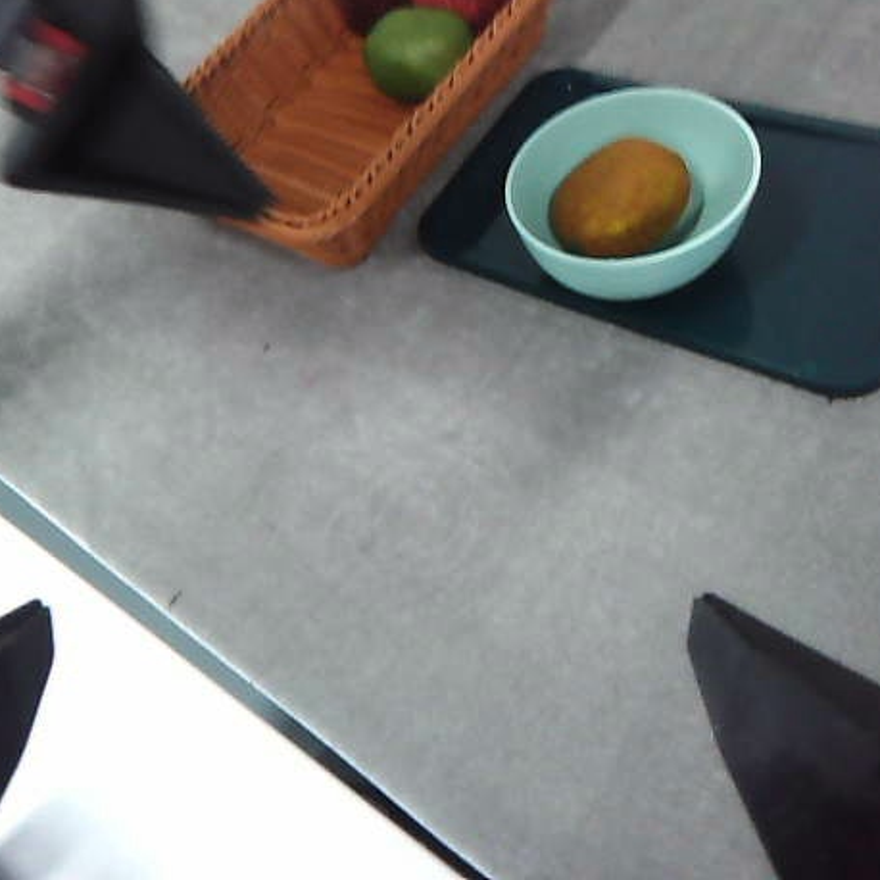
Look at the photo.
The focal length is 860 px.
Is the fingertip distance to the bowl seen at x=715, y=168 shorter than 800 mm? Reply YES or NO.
YES.

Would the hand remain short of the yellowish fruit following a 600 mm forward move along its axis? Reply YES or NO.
NO.

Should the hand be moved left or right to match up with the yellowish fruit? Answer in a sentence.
It's right for the yellowish fruit.

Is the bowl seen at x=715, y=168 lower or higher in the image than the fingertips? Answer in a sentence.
The bowl seen at x=715, y=168 is higher in the image.

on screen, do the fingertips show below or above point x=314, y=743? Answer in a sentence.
The fingertips appear above point x=314, y=743 in the camera image.

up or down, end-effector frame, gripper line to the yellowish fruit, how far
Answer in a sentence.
Nudge it 17 mm up.

